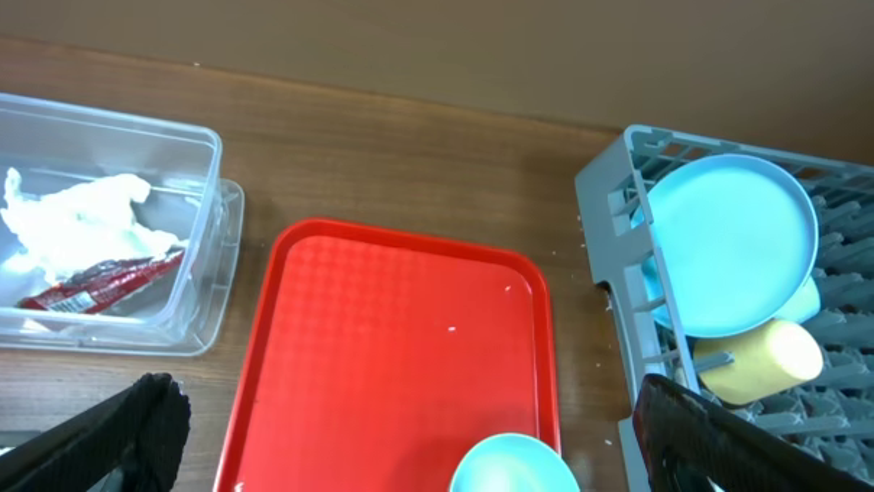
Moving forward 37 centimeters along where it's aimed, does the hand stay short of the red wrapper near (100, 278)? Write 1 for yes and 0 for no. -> 0
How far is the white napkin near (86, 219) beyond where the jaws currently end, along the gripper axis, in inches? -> 11.7 inches
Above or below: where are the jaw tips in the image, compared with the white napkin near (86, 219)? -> Below
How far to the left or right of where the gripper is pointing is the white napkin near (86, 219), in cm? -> Left: 28.5 centimeters
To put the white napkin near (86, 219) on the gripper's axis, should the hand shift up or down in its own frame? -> Down
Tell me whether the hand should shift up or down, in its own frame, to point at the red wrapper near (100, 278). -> Down
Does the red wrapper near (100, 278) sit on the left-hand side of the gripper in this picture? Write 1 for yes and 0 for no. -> 1
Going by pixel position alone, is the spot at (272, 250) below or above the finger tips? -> Above
